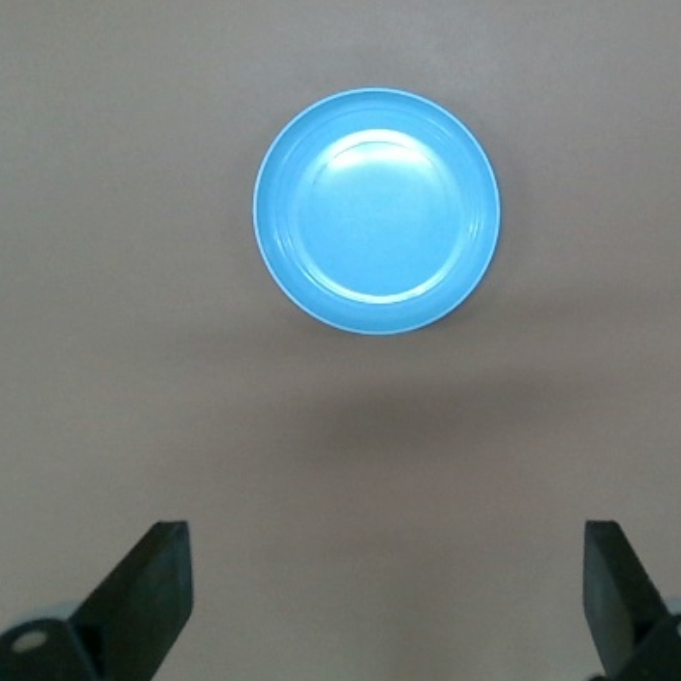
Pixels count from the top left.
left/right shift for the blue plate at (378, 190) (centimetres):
3.4 left
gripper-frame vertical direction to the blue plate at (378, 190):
up
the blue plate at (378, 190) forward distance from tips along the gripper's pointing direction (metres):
0.398
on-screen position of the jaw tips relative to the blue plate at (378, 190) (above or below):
below
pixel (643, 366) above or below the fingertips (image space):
above
